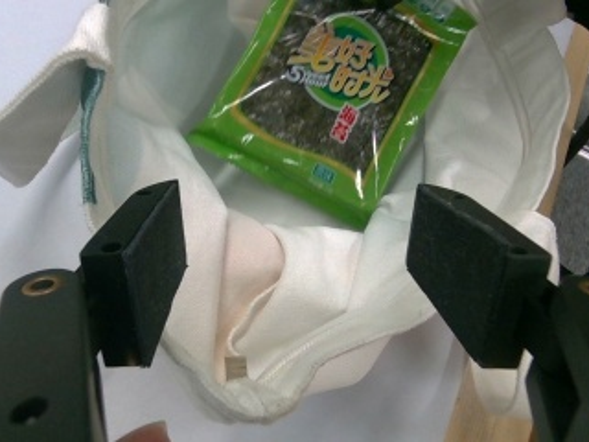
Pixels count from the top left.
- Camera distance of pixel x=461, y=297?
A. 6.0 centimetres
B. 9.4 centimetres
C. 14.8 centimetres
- B
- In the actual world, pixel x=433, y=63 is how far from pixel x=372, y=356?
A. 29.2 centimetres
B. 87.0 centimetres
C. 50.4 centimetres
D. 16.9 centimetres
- D
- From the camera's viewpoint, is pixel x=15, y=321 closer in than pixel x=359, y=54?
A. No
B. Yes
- B
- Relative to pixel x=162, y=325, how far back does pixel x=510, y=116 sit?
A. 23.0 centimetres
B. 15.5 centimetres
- B
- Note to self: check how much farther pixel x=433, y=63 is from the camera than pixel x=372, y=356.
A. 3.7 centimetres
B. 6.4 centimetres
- B
